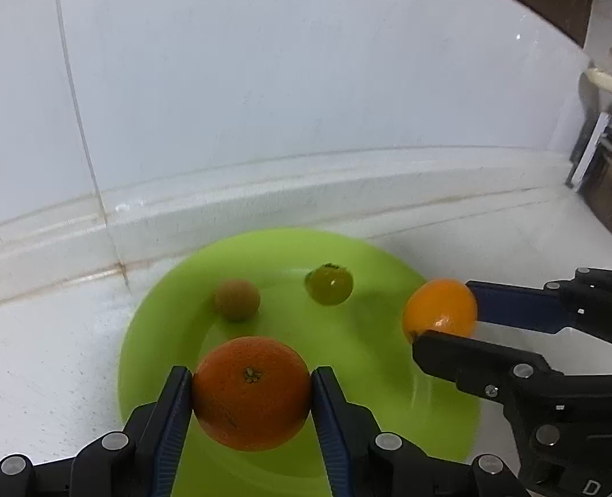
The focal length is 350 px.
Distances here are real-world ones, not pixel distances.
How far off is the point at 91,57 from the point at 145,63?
0.109ft

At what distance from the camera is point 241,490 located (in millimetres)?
138

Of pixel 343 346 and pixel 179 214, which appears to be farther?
pixel 179 214

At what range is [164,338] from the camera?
0.627ft

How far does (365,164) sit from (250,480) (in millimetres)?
260

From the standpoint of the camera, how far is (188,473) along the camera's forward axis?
13.7 centimetres

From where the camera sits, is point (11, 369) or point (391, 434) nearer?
point (391, 434)

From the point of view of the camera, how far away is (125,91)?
0.180 m

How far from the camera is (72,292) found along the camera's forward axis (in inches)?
8.76

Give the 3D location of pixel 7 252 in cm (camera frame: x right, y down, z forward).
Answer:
(-21.3, -0.4, 18.8)

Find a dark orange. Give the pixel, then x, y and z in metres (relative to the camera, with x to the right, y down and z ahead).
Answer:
[251,393], at (-0.015, 0.040, 0.091)

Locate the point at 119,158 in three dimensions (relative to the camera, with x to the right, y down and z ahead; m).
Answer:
(-0.121, -0.063, 0.206)

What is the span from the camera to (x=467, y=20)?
0.802 feet

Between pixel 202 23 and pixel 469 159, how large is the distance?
0.312 m

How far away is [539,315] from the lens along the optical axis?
0.410 feet

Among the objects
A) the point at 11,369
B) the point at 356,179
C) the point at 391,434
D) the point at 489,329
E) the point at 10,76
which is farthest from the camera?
the point at 356,179

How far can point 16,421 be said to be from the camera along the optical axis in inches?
5.58

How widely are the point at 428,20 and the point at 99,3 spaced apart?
237 mm
